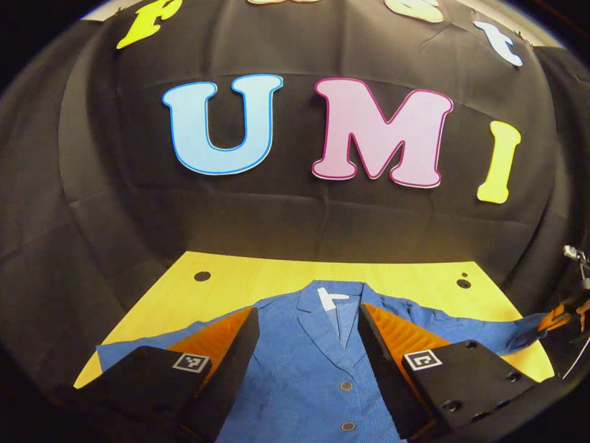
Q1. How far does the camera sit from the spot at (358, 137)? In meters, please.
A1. That's 0.536 meters.

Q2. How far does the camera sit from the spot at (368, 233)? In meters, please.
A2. That's 0.682 meters.

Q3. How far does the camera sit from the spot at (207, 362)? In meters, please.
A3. That's 0.070 meters.

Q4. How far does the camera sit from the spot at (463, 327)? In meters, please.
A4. That's 0.390 meters.

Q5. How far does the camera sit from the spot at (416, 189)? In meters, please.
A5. That's 0.592 meters.

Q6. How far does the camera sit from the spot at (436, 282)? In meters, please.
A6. That's 0.602 meters.

